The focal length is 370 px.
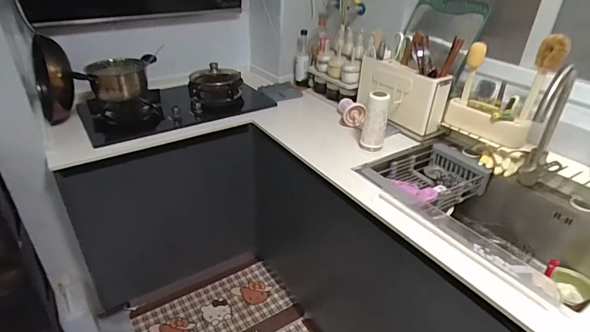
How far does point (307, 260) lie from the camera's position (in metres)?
1.87

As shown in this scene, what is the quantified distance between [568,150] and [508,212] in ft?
0.87

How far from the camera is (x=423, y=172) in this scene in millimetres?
1365

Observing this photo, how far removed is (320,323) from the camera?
5.690ft

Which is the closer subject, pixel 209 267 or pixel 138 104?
pixel 138 104

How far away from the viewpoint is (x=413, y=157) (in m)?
1.35

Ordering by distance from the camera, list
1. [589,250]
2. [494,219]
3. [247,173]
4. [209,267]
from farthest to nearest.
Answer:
[209,267] > [247,173] > [494,219] > [589,250]

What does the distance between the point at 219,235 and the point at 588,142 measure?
62.24 inches

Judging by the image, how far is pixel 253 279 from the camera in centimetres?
192.9

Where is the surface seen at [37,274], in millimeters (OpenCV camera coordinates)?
(-888, 374, 1246)

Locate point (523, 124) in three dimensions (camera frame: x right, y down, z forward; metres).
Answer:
(0.722, -0.132, 1.223)

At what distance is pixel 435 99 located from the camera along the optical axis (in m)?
1.32

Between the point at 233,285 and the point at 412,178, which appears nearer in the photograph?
the point at 412,178

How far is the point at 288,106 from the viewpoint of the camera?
174.4cm

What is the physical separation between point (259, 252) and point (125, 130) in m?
0.94

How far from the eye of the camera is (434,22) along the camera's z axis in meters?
1.52

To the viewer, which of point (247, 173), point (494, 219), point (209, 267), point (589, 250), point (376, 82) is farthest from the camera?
point (209, 267)

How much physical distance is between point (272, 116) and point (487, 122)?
0.87 meters

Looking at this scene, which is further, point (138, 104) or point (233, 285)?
point (233, 285)

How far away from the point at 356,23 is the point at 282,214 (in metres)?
0.96

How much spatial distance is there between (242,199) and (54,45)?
1.01 metres

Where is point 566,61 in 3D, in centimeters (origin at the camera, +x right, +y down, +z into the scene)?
(76.6, -29.5, 110.0)

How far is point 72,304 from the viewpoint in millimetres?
1396
